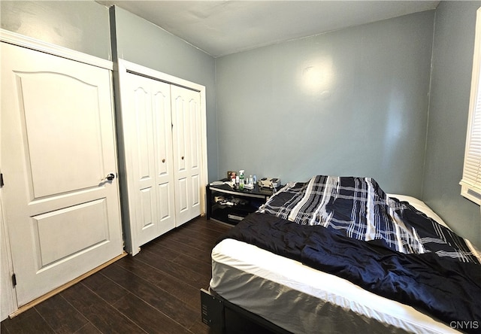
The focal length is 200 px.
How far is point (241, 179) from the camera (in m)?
3.104
